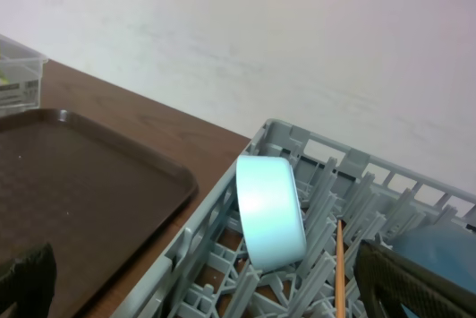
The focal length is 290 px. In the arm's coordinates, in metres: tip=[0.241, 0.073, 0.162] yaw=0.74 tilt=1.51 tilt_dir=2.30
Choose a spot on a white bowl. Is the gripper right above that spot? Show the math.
White bowl: pixel (268, 205)
Going straight down, the gripper lands: below the picture
Offset right in the picture ≈ 0.066 m
Offset up in the picture ≈ 0.130 m
Picture right, in the arm's axes = (cos(yaw), sin(yaw)) = (cos(0.74), sin(0.74)) = (0.738, 0.674)
Picture up, in the arm's axes = (-sin(yaw), cos(yaw)) = (-0.674, 0.738)
Move = offset right × picture right + offset up × picture up = 0.066 × (0.738, 0.674) + 0.130 × (-0.674, 0.738) = (-0.039, 0.140) m
Goal = tip + move = (0.241, 0.073) + (-0.039, 0.140) = (0.202, 0.213) m
Length of the move = √((-0.039)² + 0.140²) = 0.145 m
Lined up (within 0.02 m)? 0.145 ≥ 0.02, so no
